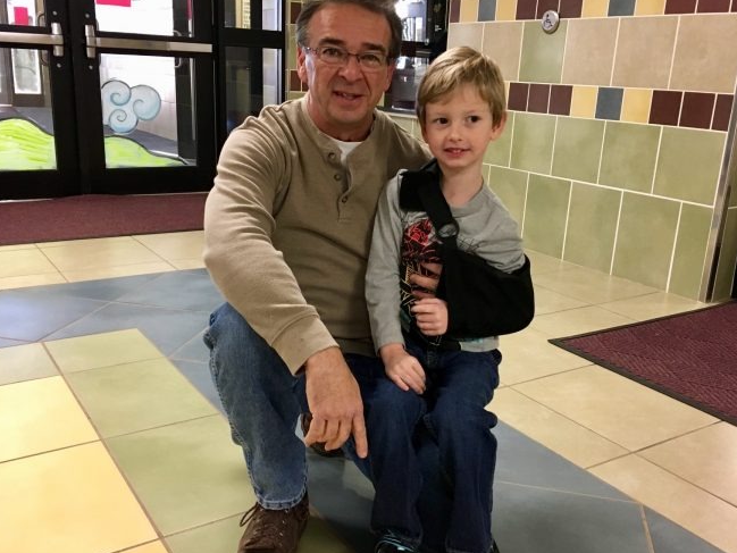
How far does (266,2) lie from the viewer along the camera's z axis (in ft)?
16.1

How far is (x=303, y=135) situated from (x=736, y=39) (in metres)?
1.97

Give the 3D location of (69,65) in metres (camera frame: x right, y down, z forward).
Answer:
(-1.75, -1.24, 4.24)

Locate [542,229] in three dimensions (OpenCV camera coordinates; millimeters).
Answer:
(833, -223, 3442)

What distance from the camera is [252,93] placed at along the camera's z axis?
4980 millimetres

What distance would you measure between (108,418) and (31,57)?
10.4 feet

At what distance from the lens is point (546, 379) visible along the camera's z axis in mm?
2050

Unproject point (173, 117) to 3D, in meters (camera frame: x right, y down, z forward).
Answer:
(-1.27, -1.03, 4.70)

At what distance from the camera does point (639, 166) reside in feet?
9.67

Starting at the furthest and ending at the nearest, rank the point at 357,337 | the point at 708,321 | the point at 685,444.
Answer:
1. the point at 708,321
2. the point at 685,444
3. the point at 357,337

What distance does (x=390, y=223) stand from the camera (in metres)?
1.29

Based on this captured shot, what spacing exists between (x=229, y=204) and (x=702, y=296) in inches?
87.8

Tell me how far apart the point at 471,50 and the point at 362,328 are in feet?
1.78

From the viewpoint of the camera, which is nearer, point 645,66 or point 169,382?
point 169,382

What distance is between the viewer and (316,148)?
1.34 m

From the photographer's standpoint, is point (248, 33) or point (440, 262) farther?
point (248, 33)

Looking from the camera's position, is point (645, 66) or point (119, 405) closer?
point (119, 405)

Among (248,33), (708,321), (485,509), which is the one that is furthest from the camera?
(248,33)

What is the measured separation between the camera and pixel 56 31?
4.12 meters

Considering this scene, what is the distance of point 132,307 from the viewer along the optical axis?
250cm

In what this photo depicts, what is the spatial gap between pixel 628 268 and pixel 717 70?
853 mm

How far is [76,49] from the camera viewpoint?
423 cm

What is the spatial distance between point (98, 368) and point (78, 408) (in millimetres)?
247
